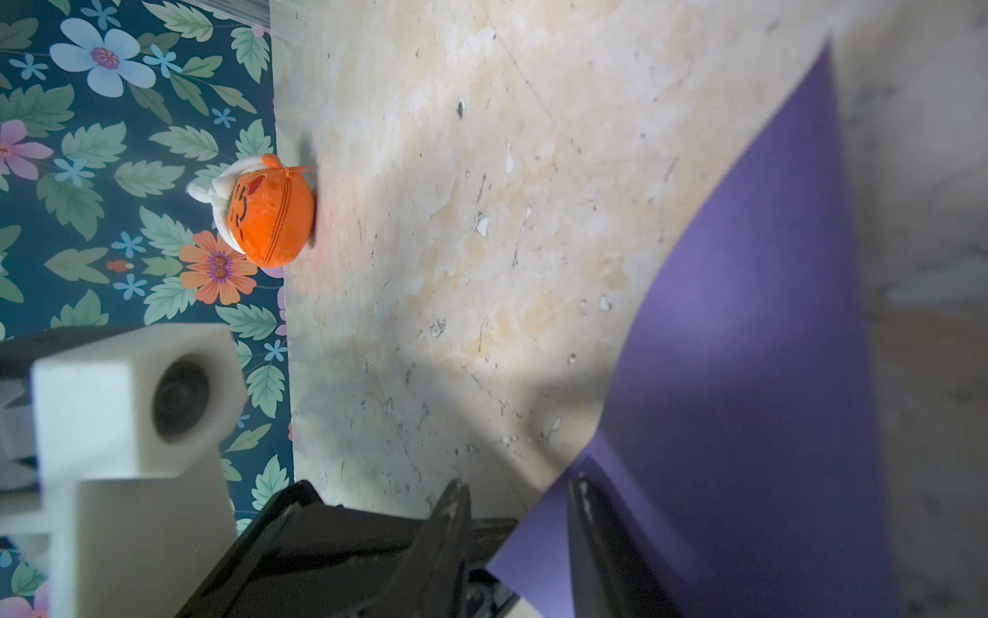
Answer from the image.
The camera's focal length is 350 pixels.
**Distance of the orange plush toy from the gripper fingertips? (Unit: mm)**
312 mm in a straight line.

